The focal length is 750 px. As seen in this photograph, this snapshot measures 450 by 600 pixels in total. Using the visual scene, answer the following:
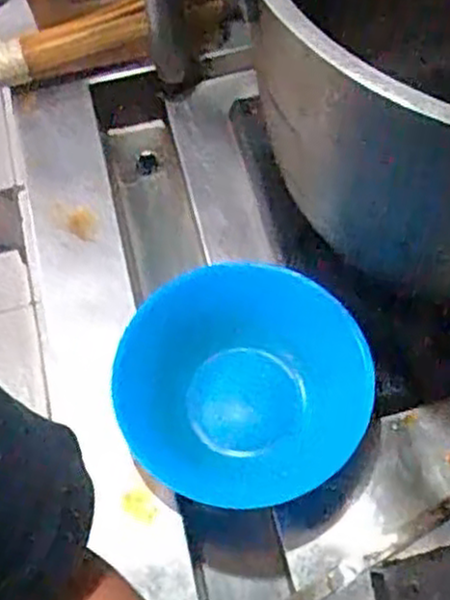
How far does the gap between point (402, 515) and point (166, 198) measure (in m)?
0.436

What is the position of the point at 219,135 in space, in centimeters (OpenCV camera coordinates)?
(-0.6, -17.8, 80.9)

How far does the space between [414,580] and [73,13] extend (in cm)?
62.9

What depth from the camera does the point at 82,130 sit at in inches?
31.50

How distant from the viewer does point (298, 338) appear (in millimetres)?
666

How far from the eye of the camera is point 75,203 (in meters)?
0.743

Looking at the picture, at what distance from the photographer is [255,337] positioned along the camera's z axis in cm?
67.4

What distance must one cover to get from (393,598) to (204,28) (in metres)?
0.598

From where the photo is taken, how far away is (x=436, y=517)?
0.646 meters

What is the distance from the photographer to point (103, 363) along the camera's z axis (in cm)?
75.0

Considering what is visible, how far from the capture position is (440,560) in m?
0.620

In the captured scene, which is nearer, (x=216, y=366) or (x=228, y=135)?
(x=216, y=366)

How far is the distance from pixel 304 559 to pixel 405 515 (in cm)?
9.5

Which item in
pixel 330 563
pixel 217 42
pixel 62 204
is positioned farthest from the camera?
pixel 217 42

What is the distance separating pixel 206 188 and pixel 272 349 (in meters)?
0.243

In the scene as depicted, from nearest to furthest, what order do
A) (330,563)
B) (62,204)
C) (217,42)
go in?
(330,563) < (62,204) < (217,42)

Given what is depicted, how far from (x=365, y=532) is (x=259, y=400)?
0.144 meters

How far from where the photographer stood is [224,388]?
67.7 cm

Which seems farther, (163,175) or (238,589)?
(163,175)

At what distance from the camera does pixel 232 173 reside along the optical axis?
2.703 feet

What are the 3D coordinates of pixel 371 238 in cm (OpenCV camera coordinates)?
(13.1, -5.5, 66.8)

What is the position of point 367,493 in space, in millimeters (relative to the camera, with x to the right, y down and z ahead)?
(125, 169, 662)

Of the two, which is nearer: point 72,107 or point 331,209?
point 331,209
